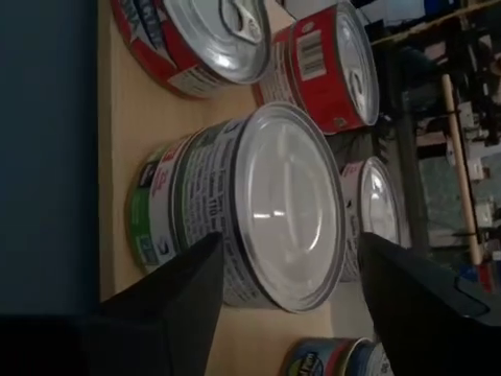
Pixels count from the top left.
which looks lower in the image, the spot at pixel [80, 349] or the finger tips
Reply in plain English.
The spot at pixel [80, 349] is lower in the image.
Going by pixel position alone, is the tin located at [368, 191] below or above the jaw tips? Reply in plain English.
The tin located at [368, 191] appears above the jaw tips in the photo.
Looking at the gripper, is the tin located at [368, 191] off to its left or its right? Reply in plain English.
Relative to the gripper, the tin located at [368, 191] is on the right.
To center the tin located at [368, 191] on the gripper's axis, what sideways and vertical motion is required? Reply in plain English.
Aligning the claw with the tin located at [368, 191] in the gripper's own frame takes 0.058 m to the right and 0.020 m down.
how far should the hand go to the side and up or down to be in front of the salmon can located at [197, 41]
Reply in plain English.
You point straight at the salmon can located at [197, 41] after moving 0.039 m to the left and 0.065 m up.
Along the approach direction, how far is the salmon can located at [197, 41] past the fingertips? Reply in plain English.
The along-axis distance from the fingertips to the salmon can located at [197, 41] works out to 0.071 m.
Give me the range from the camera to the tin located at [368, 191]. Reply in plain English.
Looking through the camera, the tin located at [368, 191] is about 0.214 m away.
